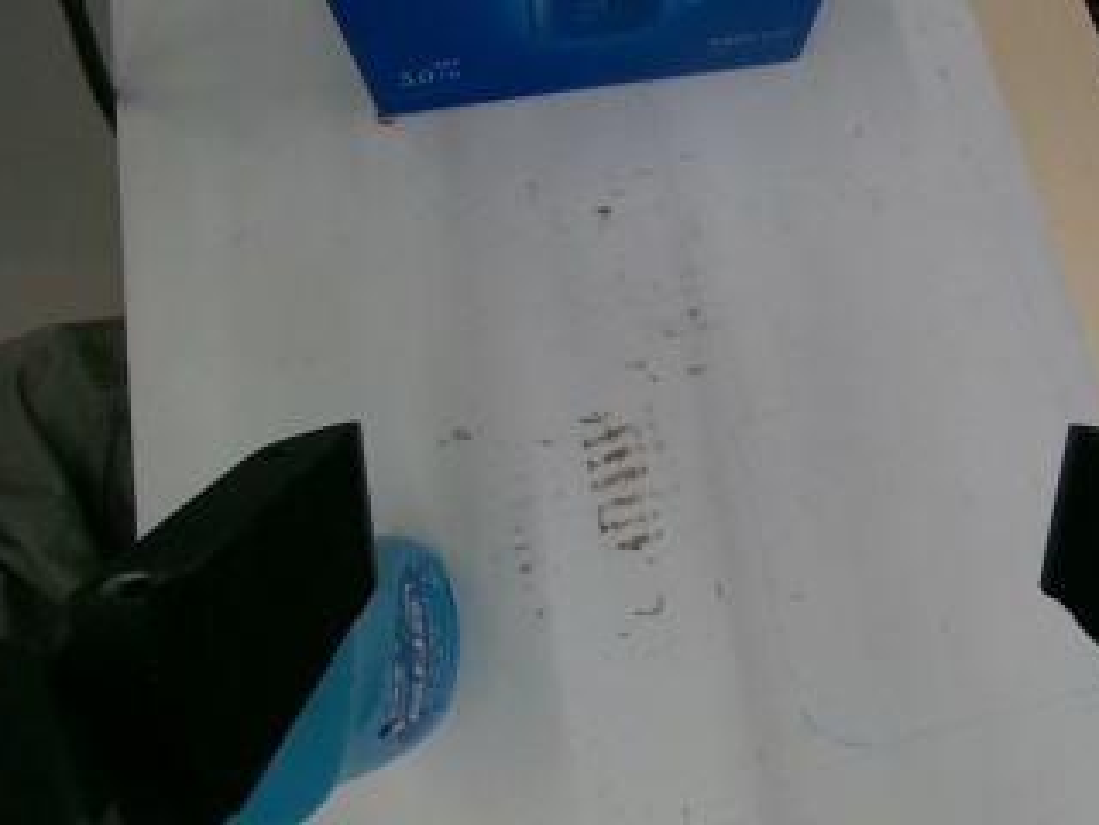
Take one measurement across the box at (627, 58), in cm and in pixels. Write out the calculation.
Physical size ≈ 24.6 cm
Endpoints: (355, 58), (798, 58)
Apparent size = 798 − 355 = 443 px
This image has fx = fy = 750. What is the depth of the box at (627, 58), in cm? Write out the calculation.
Depth = focal length × physical size / apparent size = 750 × 24.6 / 443 = 41.6 cm
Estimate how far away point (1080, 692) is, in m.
0.365
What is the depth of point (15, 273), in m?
1.073
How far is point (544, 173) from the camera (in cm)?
41.7
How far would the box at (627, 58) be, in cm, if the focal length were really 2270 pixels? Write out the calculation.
Depth = focal length × physical size / apparent size = 2270 × 24.6 / 443 = 126.1 cm
